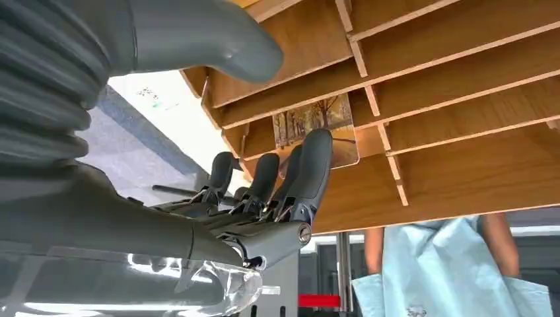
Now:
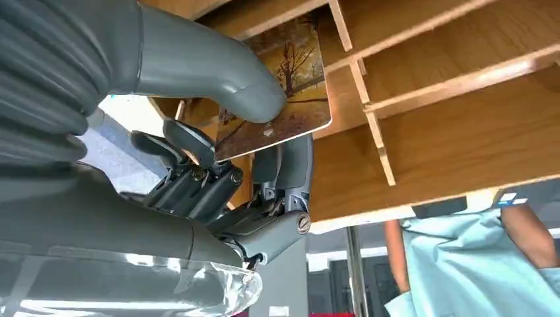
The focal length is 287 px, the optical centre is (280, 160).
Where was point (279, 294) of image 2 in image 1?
[272, 275]
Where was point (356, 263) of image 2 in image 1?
[345, 250]
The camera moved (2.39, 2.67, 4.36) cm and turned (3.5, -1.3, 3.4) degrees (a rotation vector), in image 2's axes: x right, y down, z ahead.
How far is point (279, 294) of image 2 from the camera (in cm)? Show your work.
Same point in image 1: (272, 275)
Lens distortion: small
With the camera's turn undone = (272, 275) rotated by (-3.5, 1.3, -3.4) degrees = (286, 296)
Shift in x = 286 - 279 = 7 px, too small to triangulate
Depth by eye: about 102.6 cm
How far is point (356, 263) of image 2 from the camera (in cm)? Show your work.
Same point in image 1: (345, 250)
Lens distortion: small
With the camera's turn undone = (345, 250) rotated by (-3.5, 1.3, -3.4) degrees = (359, 266)
Shift in x = 359 - 356 = 3 px, too small to triangulate
Depth by eye: about 135.2 cm
